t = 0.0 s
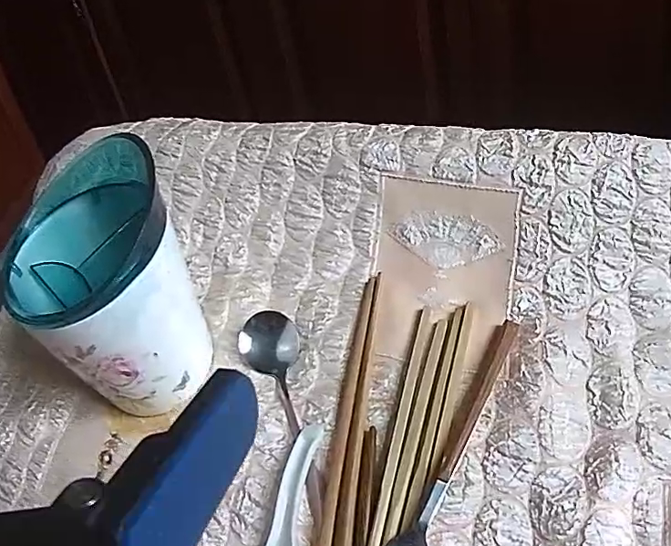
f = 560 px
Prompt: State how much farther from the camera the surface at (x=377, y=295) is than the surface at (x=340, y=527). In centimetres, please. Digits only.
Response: 9.4

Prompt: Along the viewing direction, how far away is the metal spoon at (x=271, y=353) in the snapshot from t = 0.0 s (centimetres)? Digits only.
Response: 36.1

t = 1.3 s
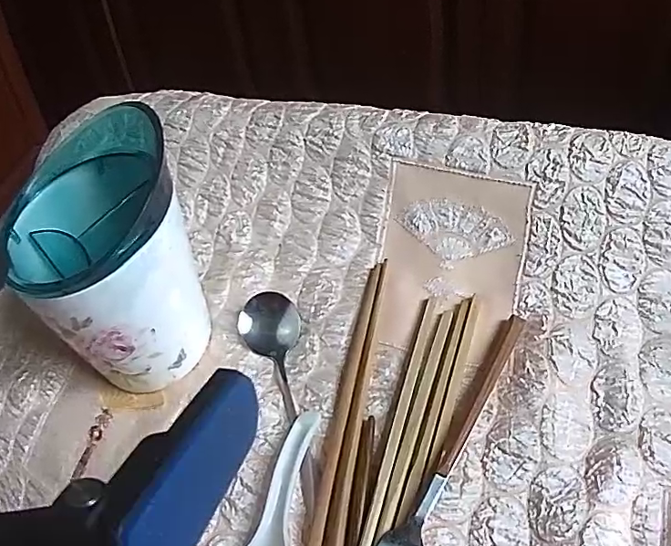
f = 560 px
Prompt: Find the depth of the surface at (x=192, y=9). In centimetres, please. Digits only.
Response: 101.3

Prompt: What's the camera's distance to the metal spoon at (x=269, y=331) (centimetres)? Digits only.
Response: 35.3

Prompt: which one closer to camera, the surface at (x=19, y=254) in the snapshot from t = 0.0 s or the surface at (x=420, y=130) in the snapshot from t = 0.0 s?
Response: surface at (x=19, y=254) in the snapshot from t = 0.0 s

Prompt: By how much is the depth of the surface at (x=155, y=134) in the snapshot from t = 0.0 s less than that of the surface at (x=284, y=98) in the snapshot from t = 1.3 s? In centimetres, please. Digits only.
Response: 62.1

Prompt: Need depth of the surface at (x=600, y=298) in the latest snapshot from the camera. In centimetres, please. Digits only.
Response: 32.8

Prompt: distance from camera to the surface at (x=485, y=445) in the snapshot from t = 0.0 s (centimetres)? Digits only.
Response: 29.6

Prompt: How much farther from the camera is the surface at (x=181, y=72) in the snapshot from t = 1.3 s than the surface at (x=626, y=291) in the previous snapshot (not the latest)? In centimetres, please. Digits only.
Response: 81.7

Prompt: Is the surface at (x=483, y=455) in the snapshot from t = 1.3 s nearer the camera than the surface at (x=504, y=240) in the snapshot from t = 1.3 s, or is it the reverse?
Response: surface at (x=483, y=455) in the snapshot from t = 1.3 s

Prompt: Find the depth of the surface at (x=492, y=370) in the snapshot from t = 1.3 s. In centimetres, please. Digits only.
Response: 31.1

